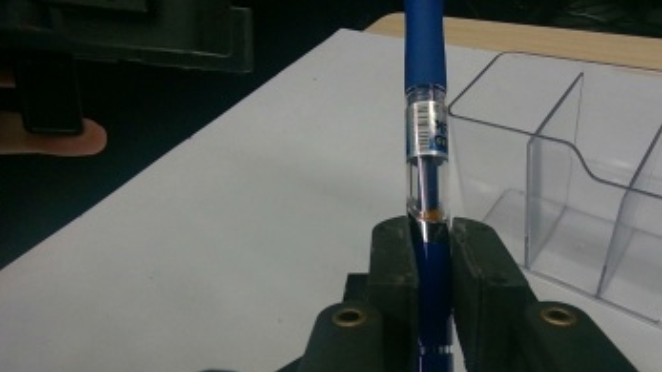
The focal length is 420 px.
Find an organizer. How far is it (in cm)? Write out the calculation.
Pixel: (620, 159)
Edges: (601, 300), (631, 67)
Apparent span = √((631 − 601)² + (300 − 67)²) = 235 px
Actual span ≈ 11.5 cm
Distance from the camera = focal length × actual span ÷ apparent span = 420 × 11.5 ÷ 235 = 20.6 cm
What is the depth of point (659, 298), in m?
0.19
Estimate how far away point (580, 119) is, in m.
0.22
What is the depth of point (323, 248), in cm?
29.2
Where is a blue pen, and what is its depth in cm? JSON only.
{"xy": [426, 117], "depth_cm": 9.2}
